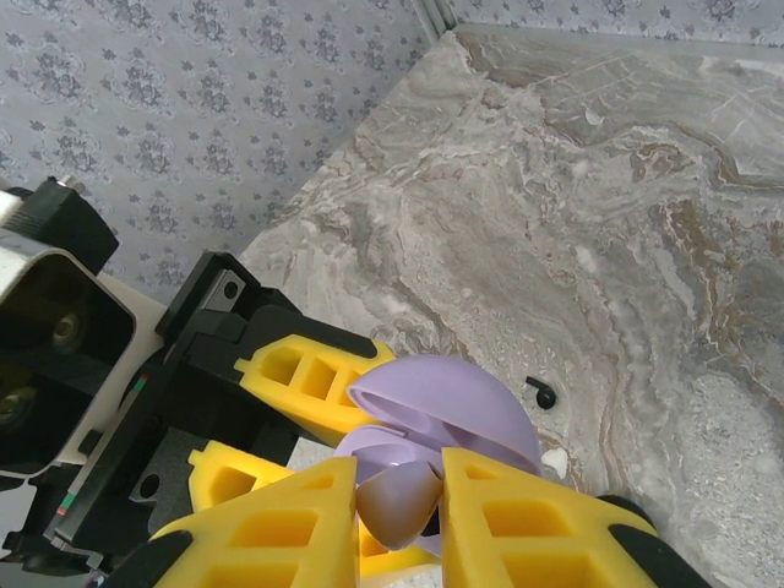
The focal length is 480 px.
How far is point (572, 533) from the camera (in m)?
0.063
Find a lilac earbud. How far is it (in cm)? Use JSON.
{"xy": [395, 500], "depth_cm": 8.4}
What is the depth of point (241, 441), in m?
0.158
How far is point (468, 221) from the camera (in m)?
0.521
